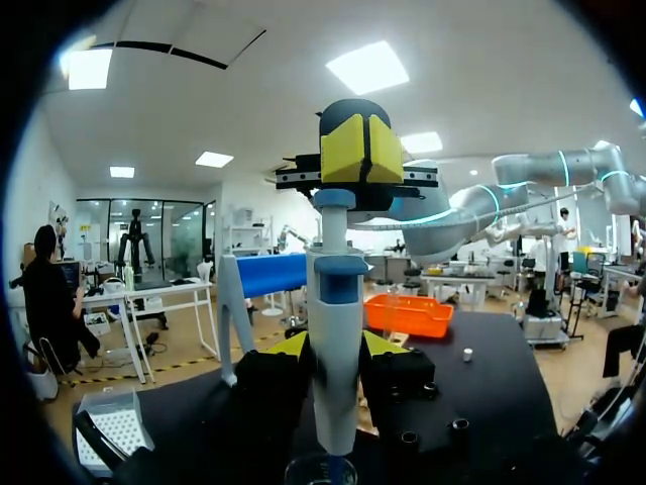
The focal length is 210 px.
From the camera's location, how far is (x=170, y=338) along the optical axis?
183.2 centimetres

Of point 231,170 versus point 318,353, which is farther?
point 231,170

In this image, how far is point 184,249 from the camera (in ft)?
15.295

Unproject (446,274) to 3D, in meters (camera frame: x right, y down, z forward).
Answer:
(1.024, 0.193, 1.752)

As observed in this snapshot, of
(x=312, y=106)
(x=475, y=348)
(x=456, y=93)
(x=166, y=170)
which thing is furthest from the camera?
(x=166, y=170)

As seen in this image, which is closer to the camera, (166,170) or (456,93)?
(456,93)

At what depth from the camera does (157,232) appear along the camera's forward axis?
406.0 centimetres

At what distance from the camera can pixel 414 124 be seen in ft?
7.802

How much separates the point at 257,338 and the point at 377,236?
14.541 feet

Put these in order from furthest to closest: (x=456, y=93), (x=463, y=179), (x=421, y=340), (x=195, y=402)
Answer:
(x=463, y=179) > (x=456, y=93) > (x=421, y=340) > (x=195, y=402)

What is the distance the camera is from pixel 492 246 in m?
1.617

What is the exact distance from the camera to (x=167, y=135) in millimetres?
2009

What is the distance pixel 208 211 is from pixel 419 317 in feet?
19.404

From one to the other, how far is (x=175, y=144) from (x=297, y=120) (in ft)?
6.519

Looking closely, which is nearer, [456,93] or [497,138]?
[456,93]

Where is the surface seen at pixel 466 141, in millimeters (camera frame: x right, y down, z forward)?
(2101, -1754, 2574)

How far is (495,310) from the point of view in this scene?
101.93 inches

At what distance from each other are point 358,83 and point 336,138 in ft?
7.182

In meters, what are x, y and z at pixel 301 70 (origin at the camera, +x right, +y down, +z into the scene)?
(-0.300, -1.692, 1.430)

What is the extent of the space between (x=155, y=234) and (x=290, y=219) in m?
3.798

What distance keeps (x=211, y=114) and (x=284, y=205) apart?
387.6cm

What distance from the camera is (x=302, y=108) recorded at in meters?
2.099

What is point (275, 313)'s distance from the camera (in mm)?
3068
